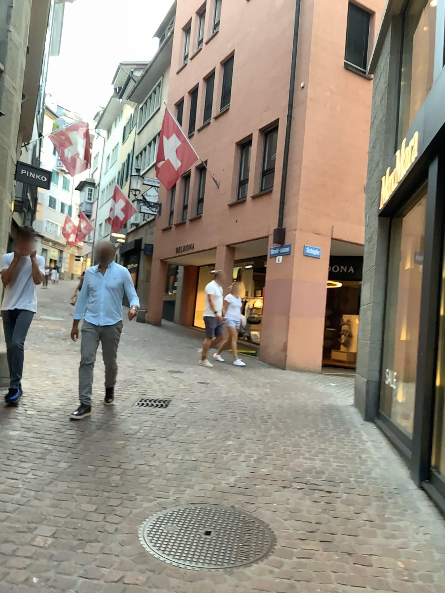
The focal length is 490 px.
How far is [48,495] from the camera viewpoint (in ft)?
9.77

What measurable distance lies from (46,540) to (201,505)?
0.92m

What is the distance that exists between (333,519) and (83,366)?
275cm

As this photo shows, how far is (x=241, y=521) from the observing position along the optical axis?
2.82 meters

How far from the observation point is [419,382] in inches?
136

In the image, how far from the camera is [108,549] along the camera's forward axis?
7.98 feet

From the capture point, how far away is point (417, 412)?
3.53 meters

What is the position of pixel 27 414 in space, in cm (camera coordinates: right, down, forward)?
(-180, 116, 460)

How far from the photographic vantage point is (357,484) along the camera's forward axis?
3.50 metres

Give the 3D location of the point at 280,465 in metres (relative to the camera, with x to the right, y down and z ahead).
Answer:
(0.46, 1.36, 3.83)

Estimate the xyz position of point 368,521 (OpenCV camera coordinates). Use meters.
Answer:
(0.86, 1.36, 2.91)

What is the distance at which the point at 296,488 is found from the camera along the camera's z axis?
3.36 metres

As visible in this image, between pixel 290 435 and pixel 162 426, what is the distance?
1218 millimetres

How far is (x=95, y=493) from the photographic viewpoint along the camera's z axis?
3.06m

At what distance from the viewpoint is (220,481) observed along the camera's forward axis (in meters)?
3.40
